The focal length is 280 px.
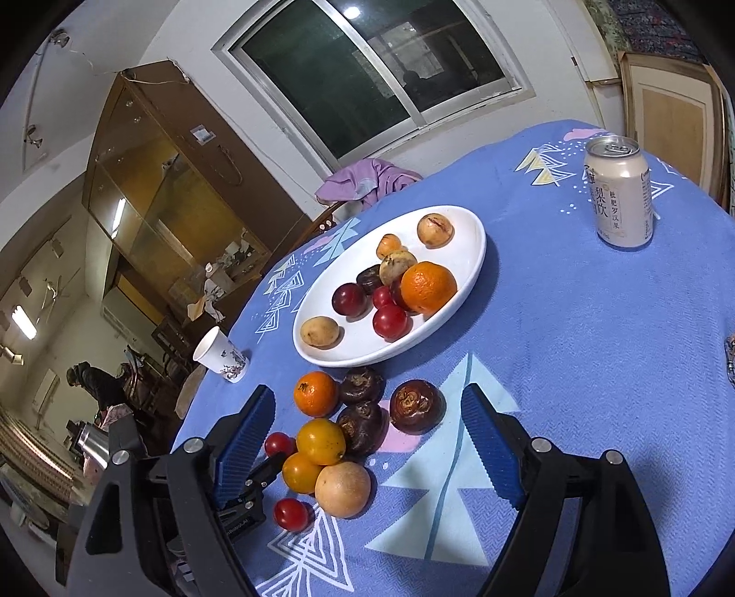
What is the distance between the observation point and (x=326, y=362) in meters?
0.258

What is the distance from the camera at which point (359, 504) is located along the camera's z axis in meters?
0.166

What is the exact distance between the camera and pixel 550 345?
17.7 cm

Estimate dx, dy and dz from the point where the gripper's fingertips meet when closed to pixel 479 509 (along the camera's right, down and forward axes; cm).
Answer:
(6.6, 8.3, 0.4)

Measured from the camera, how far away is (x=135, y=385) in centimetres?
243.0

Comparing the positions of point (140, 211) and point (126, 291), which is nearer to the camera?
point (140, 211)

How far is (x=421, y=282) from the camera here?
0.221 metres

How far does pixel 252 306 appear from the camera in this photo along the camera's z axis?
656 millimetres

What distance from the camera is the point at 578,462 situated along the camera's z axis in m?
0.062

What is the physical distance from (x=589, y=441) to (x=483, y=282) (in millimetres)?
182

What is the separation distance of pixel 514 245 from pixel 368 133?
4.485 ft

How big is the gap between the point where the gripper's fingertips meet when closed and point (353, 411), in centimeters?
10.2

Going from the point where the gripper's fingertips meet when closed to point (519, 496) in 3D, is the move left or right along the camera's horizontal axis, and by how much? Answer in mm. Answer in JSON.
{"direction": "right", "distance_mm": 42}

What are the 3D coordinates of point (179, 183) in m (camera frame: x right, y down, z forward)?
(-0.950, -0.652, 1.073)

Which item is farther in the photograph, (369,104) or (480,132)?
(369,104)

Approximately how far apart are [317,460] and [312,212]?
1.546m

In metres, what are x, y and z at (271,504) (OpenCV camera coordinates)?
(-0.097, 0.189, 0.222)

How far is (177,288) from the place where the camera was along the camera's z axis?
167.4 cm

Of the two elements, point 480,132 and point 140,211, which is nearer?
point 480,132

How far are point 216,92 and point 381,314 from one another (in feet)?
5.408

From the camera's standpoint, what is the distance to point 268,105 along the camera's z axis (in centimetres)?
113.3

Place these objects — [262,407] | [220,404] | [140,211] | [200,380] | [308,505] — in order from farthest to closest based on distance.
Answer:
[200,380], [140,211], [220,404], [308,505], [262,407]

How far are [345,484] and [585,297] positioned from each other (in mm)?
232

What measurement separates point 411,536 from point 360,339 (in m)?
0.205

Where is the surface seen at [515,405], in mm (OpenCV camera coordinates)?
(99, 62, 166)

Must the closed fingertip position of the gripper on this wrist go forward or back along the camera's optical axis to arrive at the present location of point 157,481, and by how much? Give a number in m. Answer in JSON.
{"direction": "back", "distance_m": 0.073}

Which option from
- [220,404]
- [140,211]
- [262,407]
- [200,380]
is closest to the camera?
[262,407]
